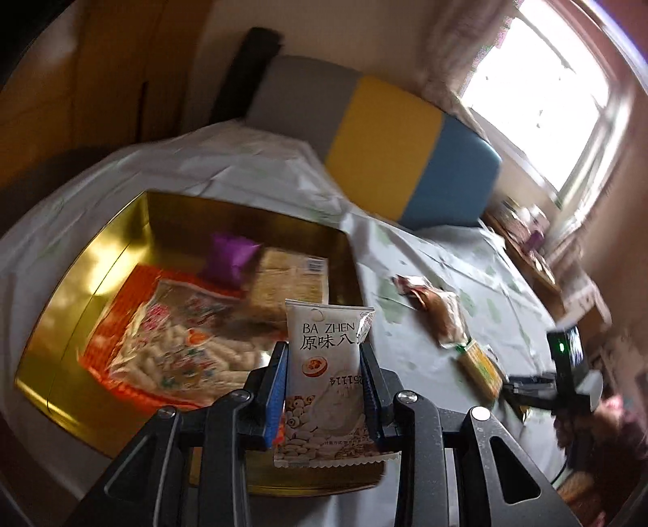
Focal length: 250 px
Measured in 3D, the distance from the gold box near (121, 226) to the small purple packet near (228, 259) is 14 cm.
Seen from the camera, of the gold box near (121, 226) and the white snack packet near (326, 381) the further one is the gold box.
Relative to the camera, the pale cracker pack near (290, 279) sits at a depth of 24 cm.
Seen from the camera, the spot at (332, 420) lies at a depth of 9 cm.
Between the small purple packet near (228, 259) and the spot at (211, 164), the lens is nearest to the small purple packet near (228, 259).
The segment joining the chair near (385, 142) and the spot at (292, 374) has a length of 97 cm.
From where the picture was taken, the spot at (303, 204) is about 42 cm away.
